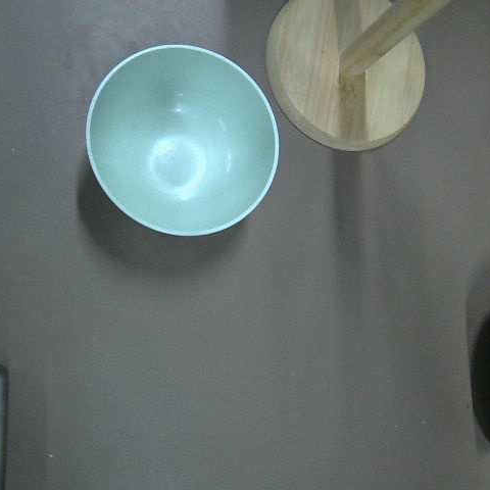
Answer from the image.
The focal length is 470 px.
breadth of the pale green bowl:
5.2 inches.
